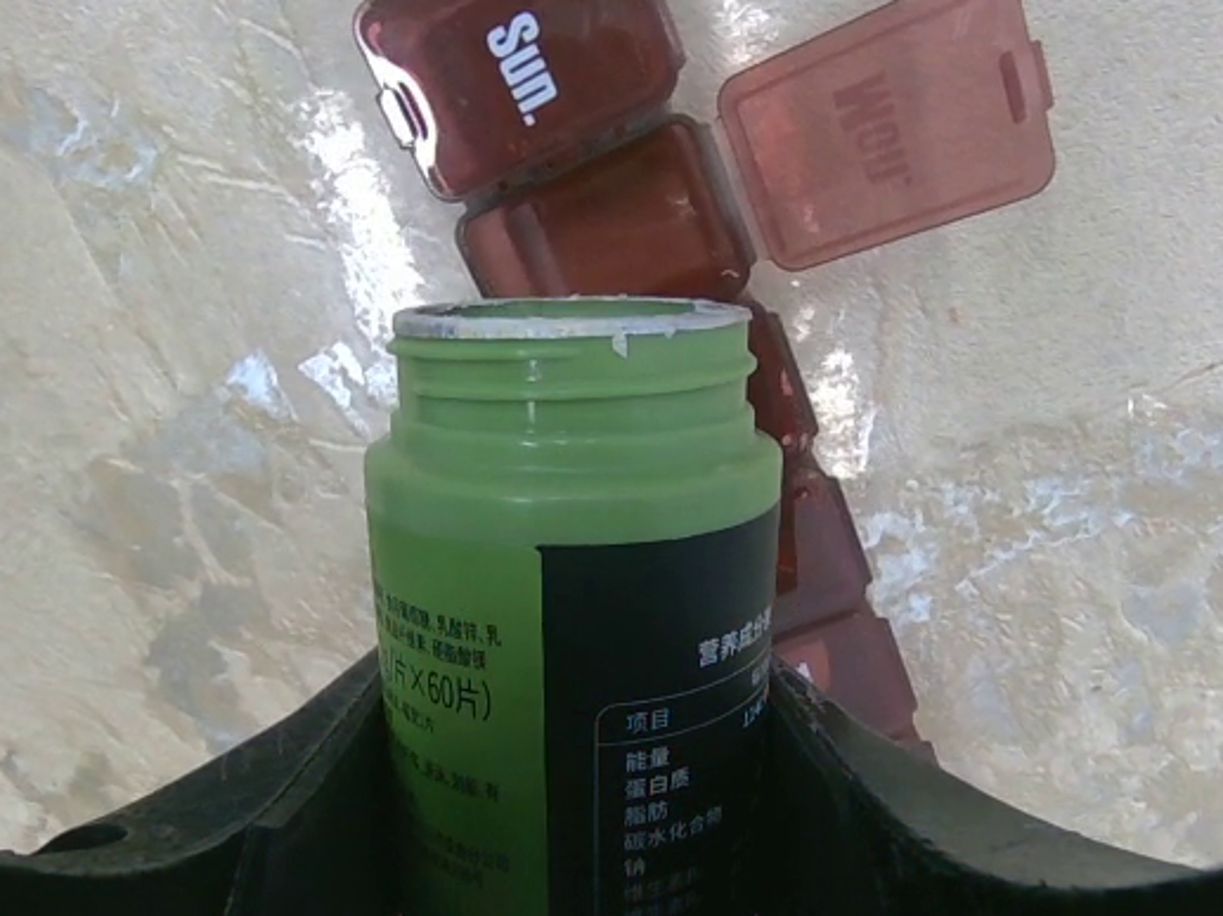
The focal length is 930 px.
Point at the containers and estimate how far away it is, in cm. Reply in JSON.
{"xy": [523, 76], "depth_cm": 12.4}
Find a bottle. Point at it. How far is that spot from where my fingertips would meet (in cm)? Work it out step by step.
Where the fingertips would meet: at (580, 664), depth: about 14.9 cm
Bottle: at (571, 680), depth: about 9.4 cm
Forward = object depth - fingertip depth = 9.4 - 14.9 = -5.5 cm
Right of the fingertips: about 0.0 cm
Down from the fingertips: about -0.5 cm
Straight-line distance = sqrt(forward^2 + right^2 + down^2) = sqrt((-5.5)^2 + 0.0^2 + (-0.5)^2) = 5.5 cm
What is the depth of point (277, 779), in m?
0.090
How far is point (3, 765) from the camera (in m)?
0.212
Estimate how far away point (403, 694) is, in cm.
10.6
